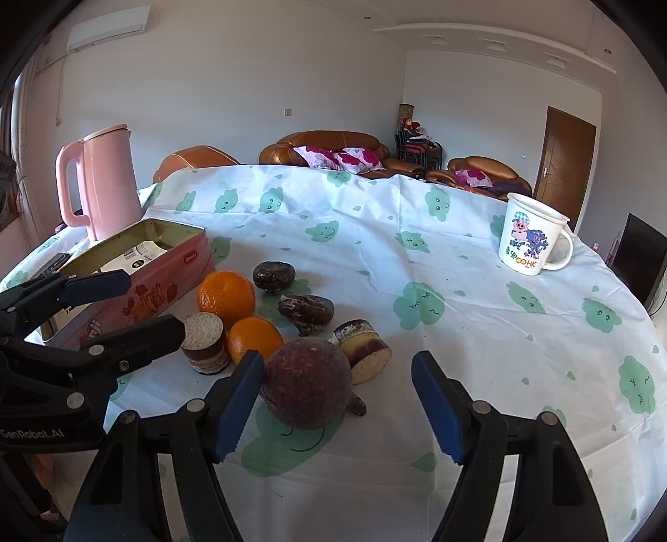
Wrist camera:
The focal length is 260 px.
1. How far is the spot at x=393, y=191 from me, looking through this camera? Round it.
Maybe 40 cm.
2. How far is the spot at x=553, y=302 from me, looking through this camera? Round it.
Maybe 24 cm.
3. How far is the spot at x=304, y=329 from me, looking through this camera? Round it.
Maybe 19 cm.
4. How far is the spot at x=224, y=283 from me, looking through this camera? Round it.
Maybe 18 cm.
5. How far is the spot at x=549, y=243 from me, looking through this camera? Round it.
Maybe 25 cm.
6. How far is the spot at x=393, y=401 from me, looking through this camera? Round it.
Maybe 15 cm.
